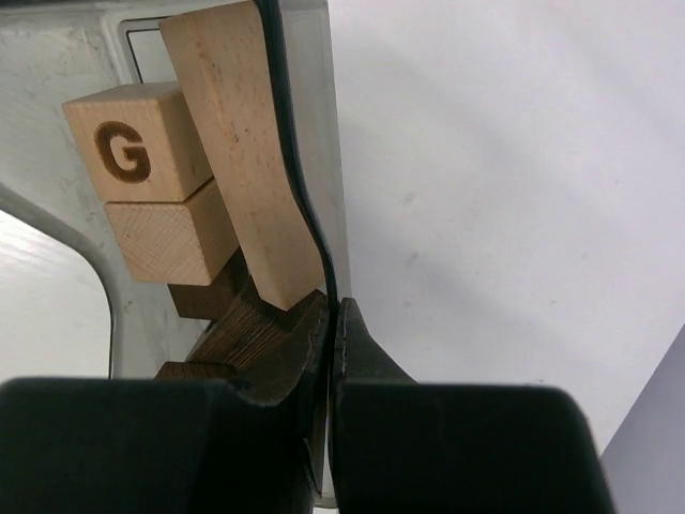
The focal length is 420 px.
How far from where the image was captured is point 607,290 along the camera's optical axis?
0.32 meters

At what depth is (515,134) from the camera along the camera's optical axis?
0.25m

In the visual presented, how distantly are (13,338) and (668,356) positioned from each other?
47.9 cm

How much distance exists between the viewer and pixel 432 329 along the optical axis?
0.27 m

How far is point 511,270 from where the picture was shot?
0.917ft

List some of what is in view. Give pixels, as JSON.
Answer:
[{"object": "bin", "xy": [308, 118]}]

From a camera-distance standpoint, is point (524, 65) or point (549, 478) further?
point (524, 65)

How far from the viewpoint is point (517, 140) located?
0.26 metres

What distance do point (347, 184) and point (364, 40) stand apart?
7.2 centimetres

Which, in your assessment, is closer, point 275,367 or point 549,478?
point 549,478

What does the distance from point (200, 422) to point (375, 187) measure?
0.681ft

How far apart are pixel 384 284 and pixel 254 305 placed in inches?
4.58

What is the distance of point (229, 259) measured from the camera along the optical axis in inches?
5.83

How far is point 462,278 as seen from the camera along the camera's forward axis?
0.879 feet

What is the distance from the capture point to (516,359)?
30.2 cm

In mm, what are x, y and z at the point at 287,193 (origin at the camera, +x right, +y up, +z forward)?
(-18, 18, 122)

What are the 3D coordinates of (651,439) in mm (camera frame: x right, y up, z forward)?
(271, -167, 377)

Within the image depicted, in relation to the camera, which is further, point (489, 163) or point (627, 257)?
point (627, 257)
